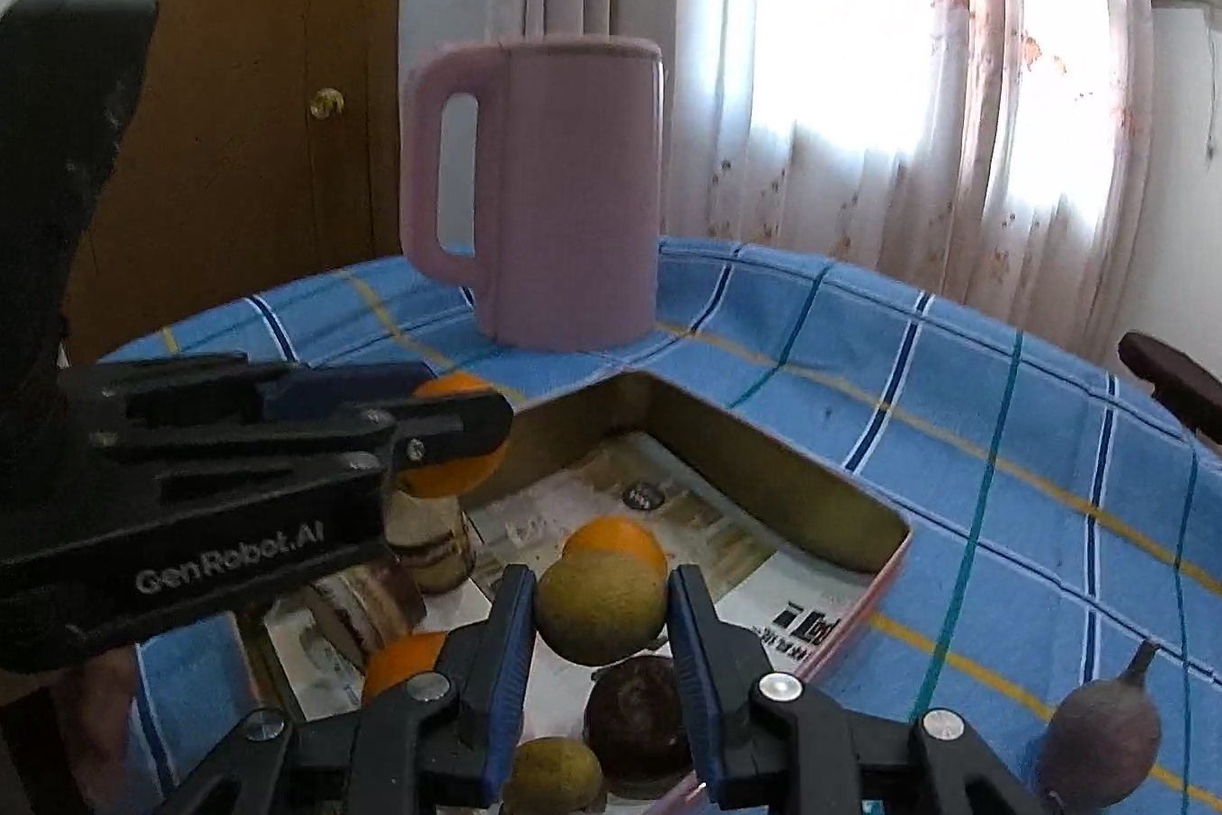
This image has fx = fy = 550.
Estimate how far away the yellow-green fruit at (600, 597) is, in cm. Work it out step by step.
Physical size: about 2.4 cm
Edge pixels: (600, 551), (600, 665)
Size in pixels = 665 - 551 = 114 px
Depth = focal length * physical size / size in pixels = 550 * 2.4 / 114 = 11.6 cm
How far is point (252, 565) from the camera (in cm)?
6.9
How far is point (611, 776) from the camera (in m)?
0.130
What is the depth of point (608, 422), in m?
0.265
